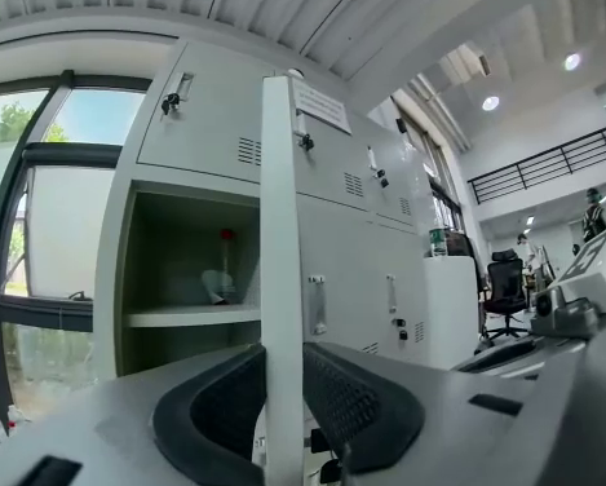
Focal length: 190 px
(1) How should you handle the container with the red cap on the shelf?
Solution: Grip it gently and keep it upright.
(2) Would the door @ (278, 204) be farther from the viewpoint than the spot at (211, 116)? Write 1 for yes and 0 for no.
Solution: 0
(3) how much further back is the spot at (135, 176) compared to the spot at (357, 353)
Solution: 5.8 in
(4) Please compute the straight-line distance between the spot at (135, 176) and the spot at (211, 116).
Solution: 7.8 in
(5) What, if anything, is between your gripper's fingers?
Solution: The edge of an open white locker door is between your black fingers.
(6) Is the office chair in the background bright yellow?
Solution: No, it's black.
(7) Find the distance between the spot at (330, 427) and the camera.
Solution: 2.8 in
